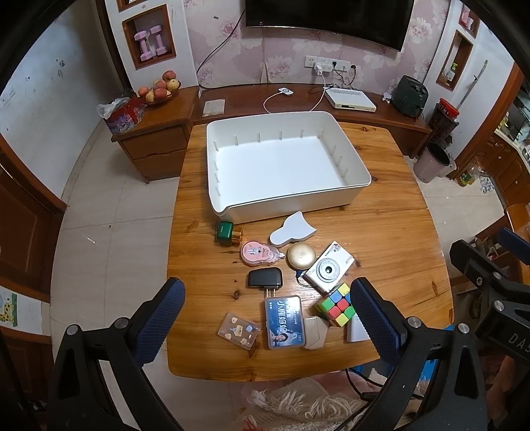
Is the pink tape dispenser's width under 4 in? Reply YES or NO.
YES

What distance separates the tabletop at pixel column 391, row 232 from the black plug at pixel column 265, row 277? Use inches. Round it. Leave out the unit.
13

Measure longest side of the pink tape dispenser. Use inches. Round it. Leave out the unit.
3

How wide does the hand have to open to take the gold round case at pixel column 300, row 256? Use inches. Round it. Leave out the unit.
2

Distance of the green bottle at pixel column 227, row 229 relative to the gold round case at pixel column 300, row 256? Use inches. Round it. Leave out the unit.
6

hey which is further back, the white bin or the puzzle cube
white bin

